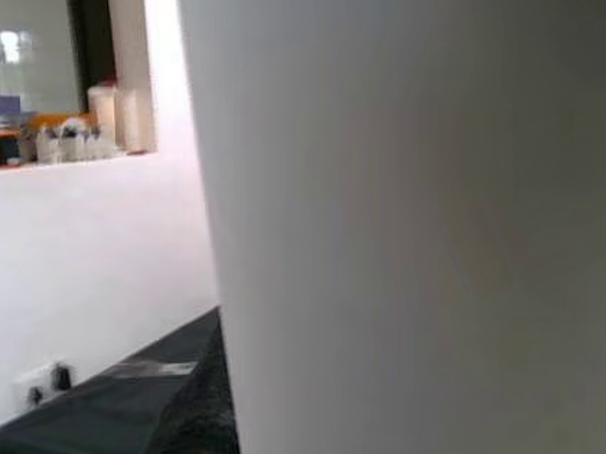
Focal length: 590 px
Operator: From where this photo was taken, how far away is point (393, 218)?
Robot: About 50 mm.
Operator: From where this photo was taken, how far away is point (270, 427)?
Robot: About 65 mm.
Operator: From where this photo was taken, how far away is point (290, 389)?
Robot: About 61 mm.
